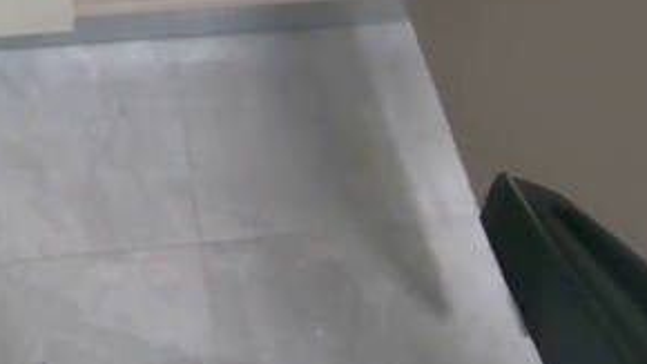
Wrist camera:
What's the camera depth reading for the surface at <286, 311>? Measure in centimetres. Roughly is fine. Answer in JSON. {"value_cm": 82}
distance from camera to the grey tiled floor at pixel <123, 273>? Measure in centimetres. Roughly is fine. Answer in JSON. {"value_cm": 78}
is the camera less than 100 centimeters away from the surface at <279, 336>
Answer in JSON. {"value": true}
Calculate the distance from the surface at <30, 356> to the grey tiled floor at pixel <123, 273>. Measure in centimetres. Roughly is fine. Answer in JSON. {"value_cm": 14}
